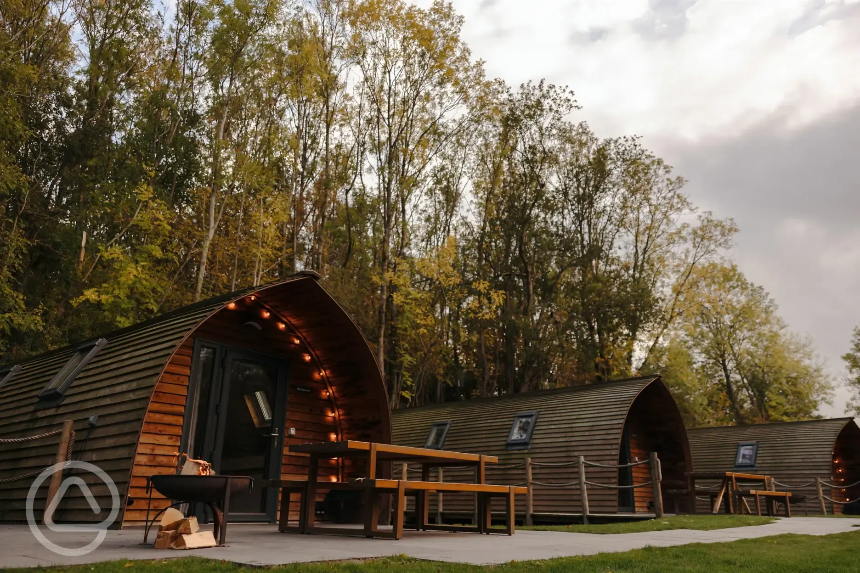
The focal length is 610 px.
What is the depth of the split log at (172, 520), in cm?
480.9
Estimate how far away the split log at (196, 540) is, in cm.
467.2
